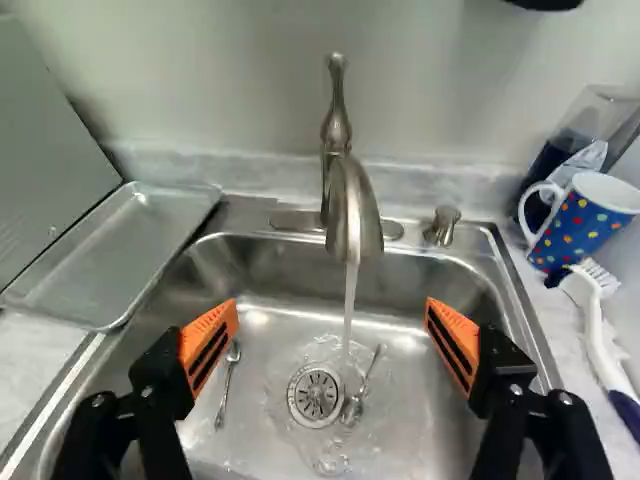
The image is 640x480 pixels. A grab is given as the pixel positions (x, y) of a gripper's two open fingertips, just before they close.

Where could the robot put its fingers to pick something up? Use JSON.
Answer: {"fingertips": [[418, 219], [467, 231]]}

